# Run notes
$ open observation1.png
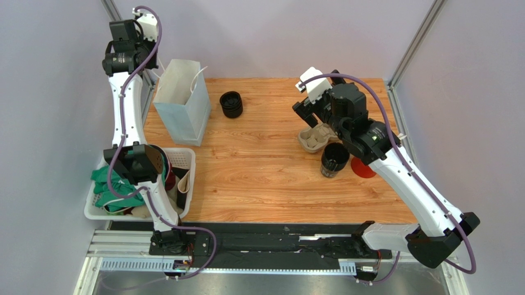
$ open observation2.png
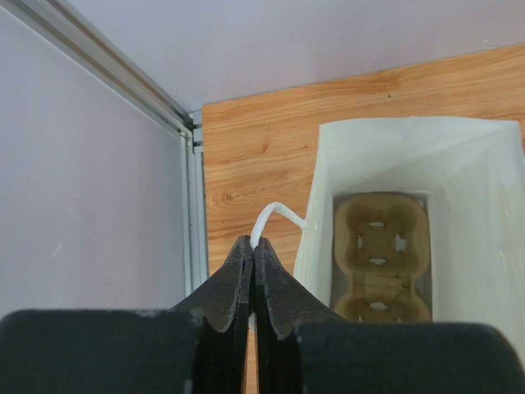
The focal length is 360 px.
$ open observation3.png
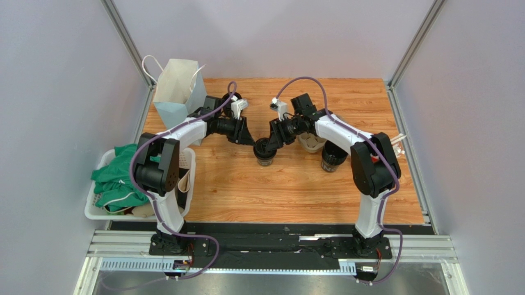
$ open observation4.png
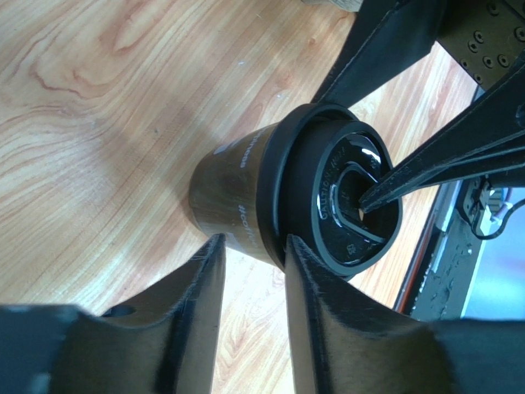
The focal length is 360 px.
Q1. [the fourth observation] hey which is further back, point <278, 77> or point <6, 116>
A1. Point <278, 77>.

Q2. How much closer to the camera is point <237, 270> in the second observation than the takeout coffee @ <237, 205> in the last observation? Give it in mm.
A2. 63 mm.

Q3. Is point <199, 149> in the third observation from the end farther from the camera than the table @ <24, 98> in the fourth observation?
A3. Yes.

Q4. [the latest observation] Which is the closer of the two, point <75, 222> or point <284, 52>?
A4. Point <75, 222>.

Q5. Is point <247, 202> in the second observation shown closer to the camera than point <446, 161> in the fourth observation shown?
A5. No.

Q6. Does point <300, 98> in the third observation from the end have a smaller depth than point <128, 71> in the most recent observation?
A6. No.

